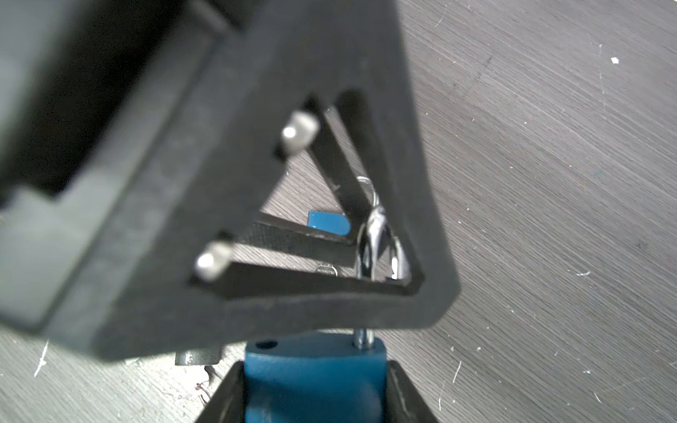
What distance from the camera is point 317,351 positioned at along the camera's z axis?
8.4 cm

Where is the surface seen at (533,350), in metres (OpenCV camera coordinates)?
(0.155, 0.105, 0.238)

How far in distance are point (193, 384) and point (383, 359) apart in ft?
0.634

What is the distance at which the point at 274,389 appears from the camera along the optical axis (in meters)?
0.078

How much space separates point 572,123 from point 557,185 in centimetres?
6.4

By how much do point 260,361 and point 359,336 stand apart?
0.031 meters

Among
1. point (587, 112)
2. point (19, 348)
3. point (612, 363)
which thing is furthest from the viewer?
point (587, 112)

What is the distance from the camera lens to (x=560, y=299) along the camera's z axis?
0.251 metres

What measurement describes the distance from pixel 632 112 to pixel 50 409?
0.565 meters

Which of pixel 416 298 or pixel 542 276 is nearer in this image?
pixel 416 298

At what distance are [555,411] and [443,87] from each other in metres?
0.272

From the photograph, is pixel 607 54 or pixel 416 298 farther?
pixel 607 54

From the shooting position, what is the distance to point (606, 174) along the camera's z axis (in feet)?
0.924

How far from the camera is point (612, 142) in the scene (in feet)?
0.952

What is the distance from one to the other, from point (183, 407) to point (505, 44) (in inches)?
16.86

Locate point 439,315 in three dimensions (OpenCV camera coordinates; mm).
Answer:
(27, 27, 79)

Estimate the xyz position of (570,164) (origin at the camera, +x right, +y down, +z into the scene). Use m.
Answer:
(0.214, -0.040, 0.281)

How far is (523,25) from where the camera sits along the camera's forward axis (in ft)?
1.024

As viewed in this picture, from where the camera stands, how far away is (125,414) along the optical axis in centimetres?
19.7

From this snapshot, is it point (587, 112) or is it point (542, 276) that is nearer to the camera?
point (542, 276)

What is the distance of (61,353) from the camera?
0.660 ft

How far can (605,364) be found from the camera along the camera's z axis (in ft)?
0.794

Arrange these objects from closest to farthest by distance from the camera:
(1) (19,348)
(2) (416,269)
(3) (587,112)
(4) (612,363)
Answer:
(2) (416,269) → (1) (19,348) → (4) (612,363) → (3) (587,112)
